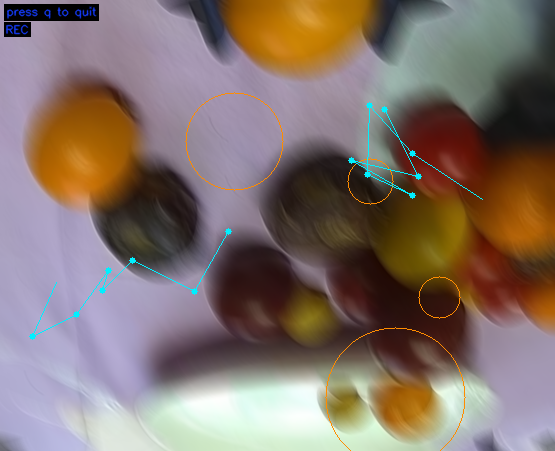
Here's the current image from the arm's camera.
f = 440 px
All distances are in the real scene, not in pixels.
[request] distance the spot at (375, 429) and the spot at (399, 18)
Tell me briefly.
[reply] Estimated: 14.3 inches.
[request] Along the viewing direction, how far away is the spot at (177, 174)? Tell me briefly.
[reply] Estimated at 6.5 inches.
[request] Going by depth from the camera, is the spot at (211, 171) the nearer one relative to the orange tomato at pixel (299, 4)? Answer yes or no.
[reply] No.
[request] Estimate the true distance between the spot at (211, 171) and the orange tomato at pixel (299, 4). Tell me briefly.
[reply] Looks like 3.5 inches.
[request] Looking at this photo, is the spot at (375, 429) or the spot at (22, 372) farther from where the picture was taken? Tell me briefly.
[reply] Probably the spot at (375, 429).
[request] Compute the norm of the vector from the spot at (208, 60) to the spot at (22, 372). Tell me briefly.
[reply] 11.9 inches or so.
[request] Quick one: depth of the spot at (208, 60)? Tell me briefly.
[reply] I'd say 5.2 inches.
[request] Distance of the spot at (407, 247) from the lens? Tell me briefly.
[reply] Roughly 6.0 inches.
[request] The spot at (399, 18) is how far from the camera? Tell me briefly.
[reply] Estimated at 3.5 inches.
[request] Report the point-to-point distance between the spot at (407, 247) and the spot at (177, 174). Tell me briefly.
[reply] About 3.6 inches apart.
